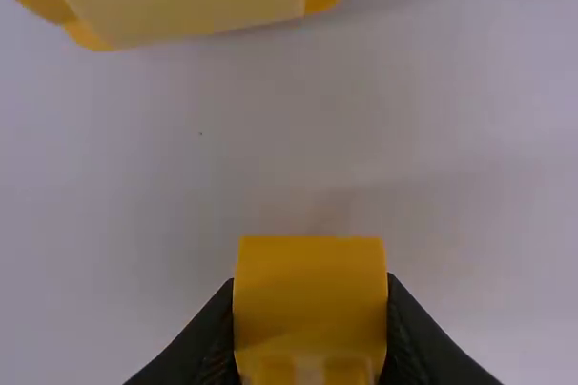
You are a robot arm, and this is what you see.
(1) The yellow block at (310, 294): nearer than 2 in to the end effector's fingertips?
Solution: yes
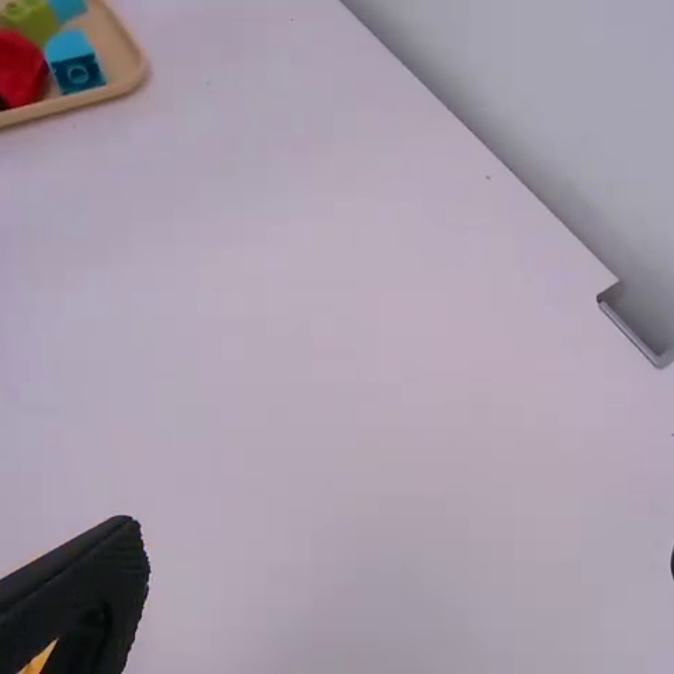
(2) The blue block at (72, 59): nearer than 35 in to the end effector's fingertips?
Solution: yes
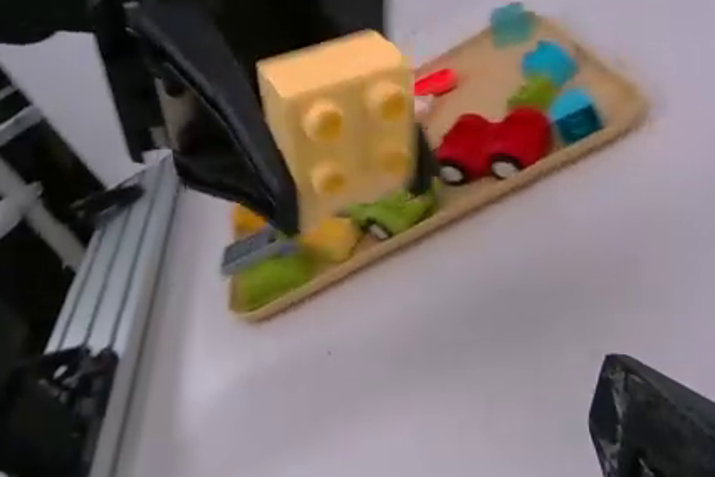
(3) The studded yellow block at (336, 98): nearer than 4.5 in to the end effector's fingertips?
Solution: yes
